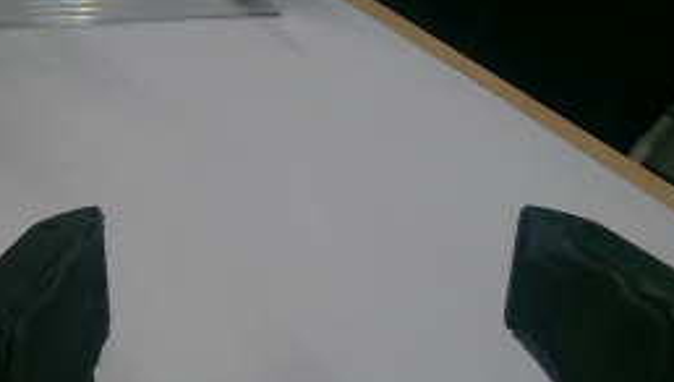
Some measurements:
Q1. Tell me which of point [387, 255] and point [570, 346] is more distant from the lens.
A1. point [387, 255]

Q2. Which is nearest the camera out of point [144, 349] and point [657, 187]?
A2. point [144, 349]

Q3. What's the depth of point [152, 294] in this frame in cm? Digits only.
A3. 20.9

Q4. i need the depth for point [526, 24]
I need it in cm. Digits only.
A4. 164.1

Q5. In this picture, how far from the camera is point [531, 247] in cm? Digits only.
A5. 9.8

Q6. How far off is point [526, 24] from point [531, 247] in cm? Digits only.
A6. 167.9

Q7. Determine the distance from point [152, 294] to point [570, 346]. I need it in cm. Digits only.
A7. 16.1

